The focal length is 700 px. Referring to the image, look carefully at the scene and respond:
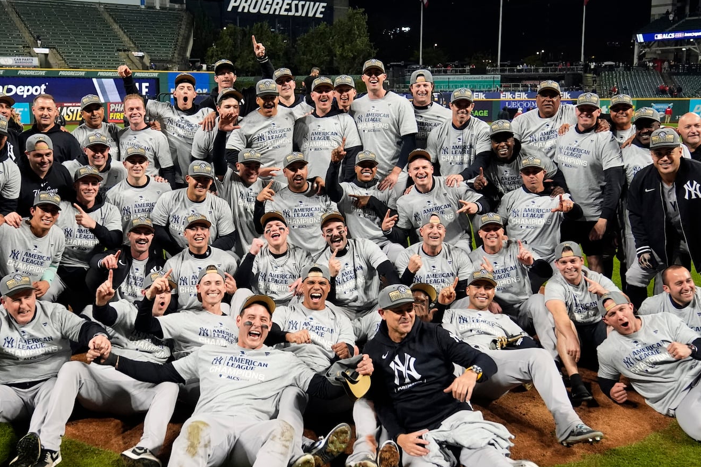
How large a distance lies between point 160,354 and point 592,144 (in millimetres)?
5752

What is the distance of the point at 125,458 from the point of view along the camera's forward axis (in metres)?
5.30

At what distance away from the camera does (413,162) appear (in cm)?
859

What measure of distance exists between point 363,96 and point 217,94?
83.1 inches

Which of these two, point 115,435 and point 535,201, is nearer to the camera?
point 115,435

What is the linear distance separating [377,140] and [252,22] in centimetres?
5843

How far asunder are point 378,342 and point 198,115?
5.41m

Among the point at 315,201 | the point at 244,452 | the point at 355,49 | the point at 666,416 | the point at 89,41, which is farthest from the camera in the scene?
the point at 355,49

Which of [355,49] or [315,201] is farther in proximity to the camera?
[355,49]

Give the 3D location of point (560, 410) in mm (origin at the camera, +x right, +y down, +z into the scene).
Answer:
(1730, 1455, 5834)

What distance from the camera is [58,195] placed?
8.10 m

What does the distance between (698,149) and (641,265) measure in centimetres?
229

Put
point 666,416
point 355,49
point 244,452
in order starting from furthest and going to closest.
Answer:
1. point 355,49
2. point 666,416
3. point 244,452

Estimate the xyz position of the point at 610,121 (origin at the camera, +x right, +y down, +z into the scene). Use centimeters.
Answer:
(338, -145, 922)

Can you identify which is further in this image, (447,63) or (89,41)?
(447,63)

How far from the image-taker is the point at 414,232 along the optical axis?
8938 millimetres

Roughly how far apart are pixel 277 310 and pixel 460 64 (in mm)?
72187

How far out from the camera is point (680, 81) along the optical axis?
4861 centimetres

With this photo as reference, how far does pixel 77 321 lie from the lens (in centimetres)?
617

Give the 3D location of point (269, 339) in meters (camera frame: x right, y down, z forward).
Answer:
(-0.77, 1.00, 6.60)

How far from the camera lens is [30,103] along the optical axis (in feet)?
103

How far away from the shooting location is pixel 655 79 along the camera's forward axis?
49.3 metres

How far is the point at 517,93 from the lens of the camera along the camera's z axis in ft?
129
